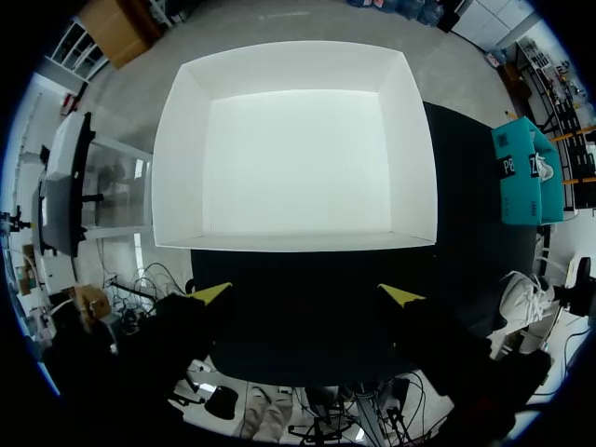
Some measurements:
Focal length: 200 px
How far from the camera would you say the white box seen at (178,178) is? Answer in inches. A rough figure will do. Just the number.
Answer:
11
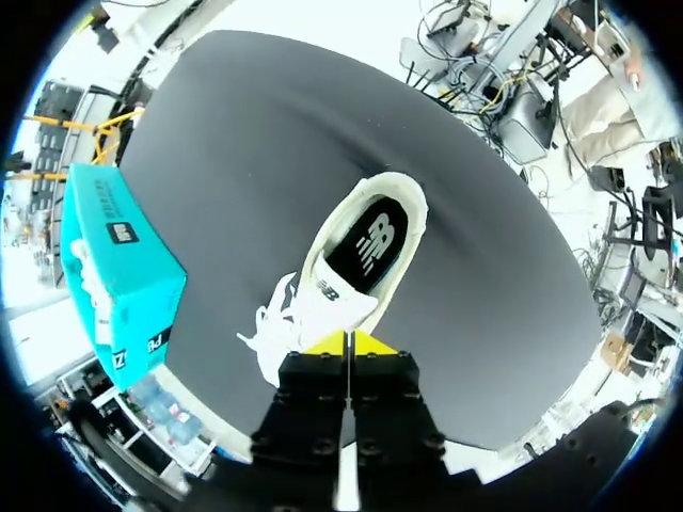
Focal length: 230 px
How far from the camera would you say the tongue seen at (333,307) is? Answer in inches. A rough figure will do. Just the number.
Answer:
7
